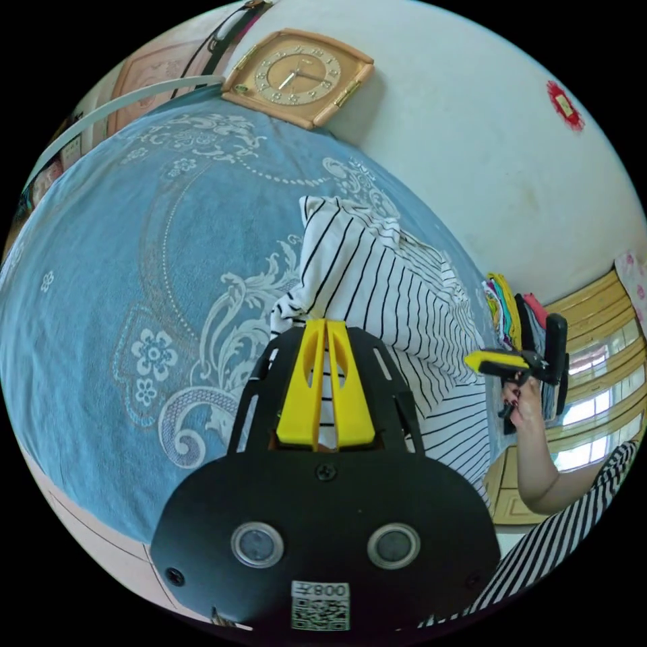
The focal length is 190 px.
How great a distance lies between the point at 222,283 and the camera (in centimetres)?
19.0

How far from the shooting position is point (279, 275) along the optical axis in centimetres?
23.4

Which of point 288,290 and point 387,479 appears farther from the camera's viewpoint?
point 288,290

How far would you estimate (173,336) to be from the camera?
14.6cm

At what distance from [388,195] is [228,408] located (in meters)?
0.735

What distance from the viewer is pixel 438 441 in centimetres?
28.9

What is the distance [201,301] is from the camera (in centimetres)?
17.1

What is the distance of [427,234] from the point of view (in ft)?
2.013

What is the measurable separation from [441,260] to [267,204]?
0.629 m

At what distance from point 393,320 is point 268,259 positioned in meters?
0.211

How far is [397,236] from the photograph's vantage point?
40.9 cm

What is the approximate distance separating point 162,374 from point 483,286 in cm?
148.4

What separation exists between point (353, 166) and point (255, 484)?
0.751 m

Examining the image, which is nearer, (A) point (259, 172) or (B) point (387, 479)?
(B) point (387, 479)

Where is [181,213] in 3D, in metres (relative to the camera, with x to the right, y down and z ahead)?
(-0.196, -0.151, 0.180)

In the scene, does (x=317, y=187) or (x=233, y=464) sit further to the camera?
(x=317, y=187)

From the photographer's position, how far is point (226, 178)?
0.234 metres

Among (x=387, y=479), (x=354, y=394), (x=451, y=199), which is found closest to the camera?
(x=387, y=479)

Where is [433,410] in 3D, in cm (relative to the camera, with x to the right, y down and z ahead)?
(19.9, 15.8, 30.4)

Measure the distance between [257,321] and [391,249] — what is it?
1.121 ft

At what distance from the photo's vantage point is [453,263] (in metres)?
0.705

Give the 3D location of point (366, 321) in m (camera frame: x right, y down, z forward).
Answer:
(0.055, -0.008, 0.264)

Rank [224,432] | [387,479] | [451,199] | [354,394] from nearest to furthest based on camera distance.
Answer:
[387,479] < [354,394] < [224,432] < [451,199]
